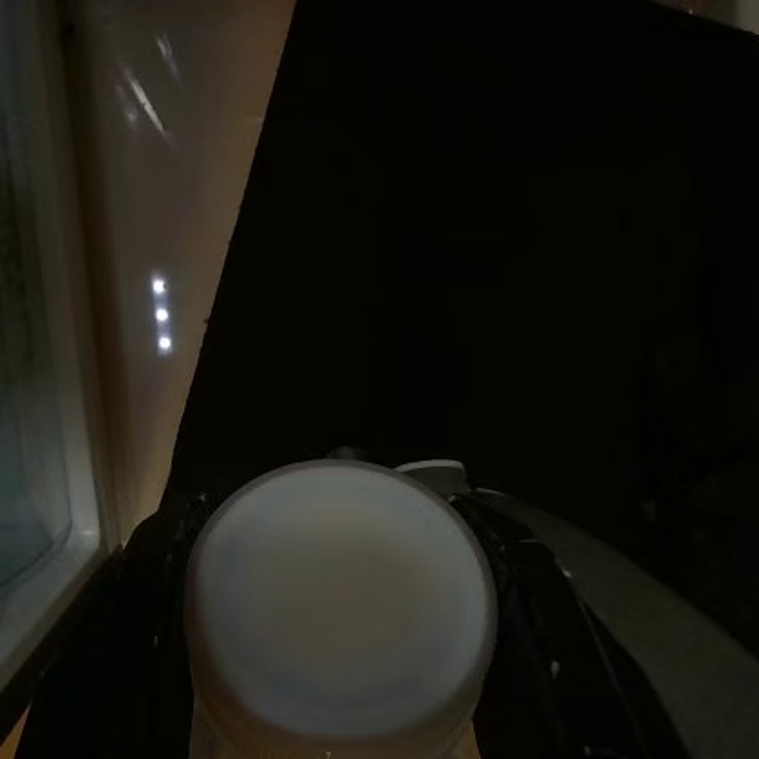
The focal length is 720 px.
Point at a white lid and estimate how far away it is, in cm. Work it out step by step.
Location: (340, 606)
Opposite edges: (188, 599), (494, 599)
Apparent size = 494 - 188 = 306 px
True size ≈ 3.4 cm
Distance from the camera = focal length * true size / apparent size = 720 * 3.4 / 306 = 8.0 cm
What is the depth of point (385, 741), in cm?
7.4
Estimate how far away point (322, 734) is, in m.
0.074
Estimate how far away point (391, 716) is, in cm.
7.5
